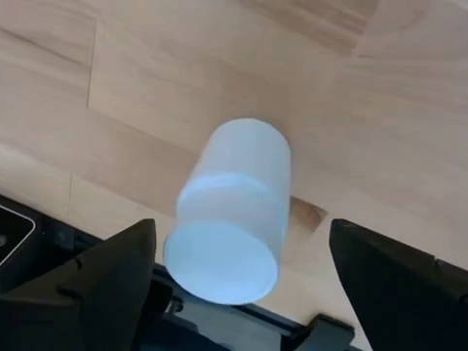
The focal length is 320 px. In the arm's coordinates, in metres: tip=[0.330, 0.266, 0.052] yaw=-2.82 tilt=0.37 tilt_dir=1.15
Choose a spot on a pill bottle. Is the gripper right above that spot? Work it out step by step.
Pill bottle: at (227, 216)
Spot straight below the gripper: (241, 230)
Error right in the image ≈ -0.003 m
Error up in the image ≈ 0.018 m
Image right, in the arm's axes = (cos(yaw), sin(yaw)) = (cos(-2.82), sin(-2.82)) = (-0.949, -0.316)
Image up, in the arm's axes = (-sin(yaw), cos(yaw)) = (0.316, -0.949)
Move = error right × image right + error up × image up = -0.003 × (-0.949, -0.316) + 0.018 × (0.316, -0.949) = (0.009, -0.016) m
Goal = tip + move = (0.330, 0.266) + (0.009, -0.016) = (0.339, 0.250) m
Length of the move = √(0.009² + (-0.016)²) = 0.018 m
Lined up (within 0.02 m)? 0.018 < 0.02, so yes
